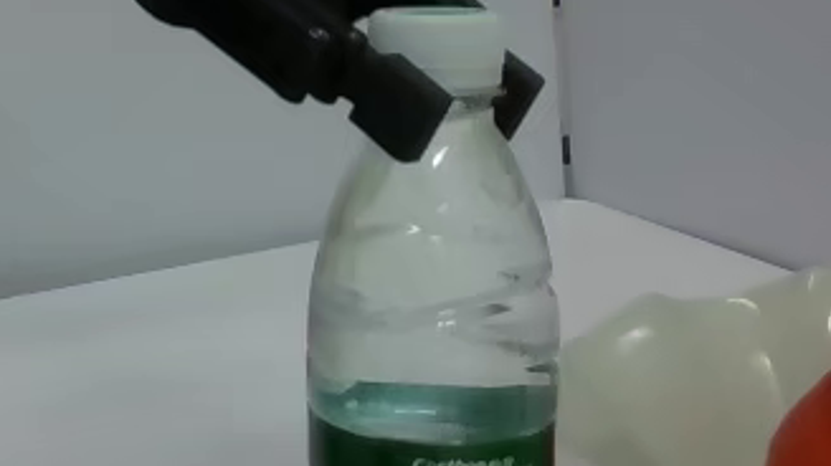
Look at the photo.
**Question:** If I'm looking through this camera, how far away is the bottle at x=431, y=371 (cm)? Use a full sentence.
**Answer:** The bottle at x=431, y=371 lies at roughly 36.3 cm from the camera.

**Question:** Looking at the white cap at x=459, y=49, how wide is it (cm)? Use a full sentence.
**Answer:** The real width of the white cap at x=459, y=49 is roughly 1.8 cm.

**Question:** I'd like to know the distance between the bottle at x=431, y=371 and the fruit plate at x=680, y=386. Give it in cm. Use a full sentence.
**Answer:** Going straight from the bottle at x=431, y=371 to the fruit plate at x=680, y=386 covers 20.3 cm.

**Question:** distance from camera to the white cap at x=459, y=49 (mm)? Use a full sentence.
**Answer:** Seen from the camera, the white cap at x=459, y=49 lies at a depth of 375 mm.

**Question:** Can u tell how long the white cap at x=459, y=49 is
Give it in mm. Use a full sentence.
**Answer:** The actual length of the white cap at x=459, y=49 is close to 33 mm.

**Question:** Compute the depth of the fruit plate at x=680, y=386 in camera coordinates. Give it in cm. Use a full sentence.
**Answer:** The estimated depth of the fruit plate at x=680, y=386 from the camera is 53.1 cm.

